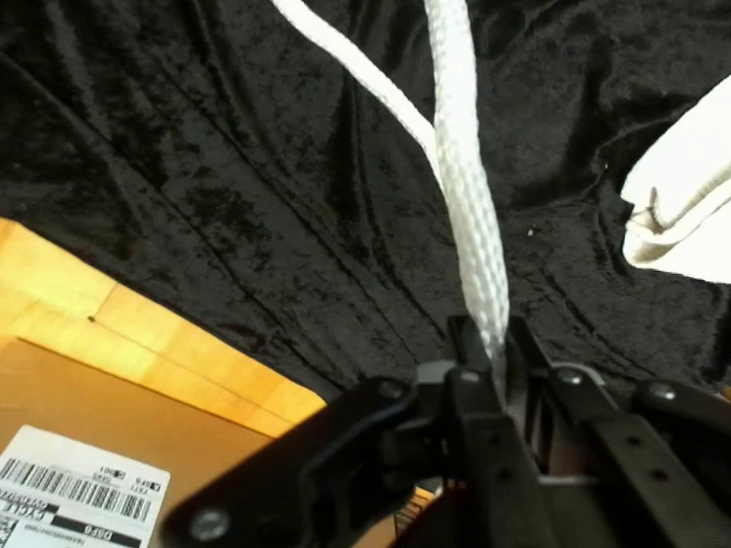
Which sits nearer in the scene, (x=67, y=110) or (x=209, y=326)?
(x=67, y=110)

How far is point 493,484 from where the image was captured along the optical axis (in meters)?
0.08

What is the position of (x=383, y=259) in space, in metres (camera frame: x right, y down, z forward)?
(0.014, -0.011, 0.428)

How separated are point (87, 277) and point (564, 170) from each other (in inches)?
14.42

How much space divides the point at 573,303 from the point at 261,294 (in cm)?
25.1

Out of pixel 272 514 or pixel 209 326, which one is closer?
pixel 272 514

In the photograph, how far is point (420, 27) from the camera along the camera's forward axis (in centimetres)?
35.5

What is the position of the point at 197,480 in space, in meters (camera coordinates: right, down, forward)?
(-0.127, 0.157, 0.428)

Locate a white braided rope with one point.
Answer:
[464, 167]

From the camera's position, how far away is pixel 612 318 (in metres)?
0.46

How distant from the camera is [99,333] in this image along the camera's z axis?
45.7 cm

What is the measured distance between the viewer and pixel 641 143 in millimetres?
391

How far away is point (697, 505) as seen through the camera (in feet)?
0.25

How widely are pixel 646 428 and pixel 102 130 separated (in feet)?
1.25

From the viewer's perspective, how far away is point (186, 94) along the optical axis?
0.37 metres

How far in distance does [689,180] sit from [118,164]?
1.305 ft

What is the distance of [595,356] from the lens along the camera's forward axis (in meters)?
0.47

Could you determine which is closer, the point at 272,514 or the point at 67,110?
the point at 272,514
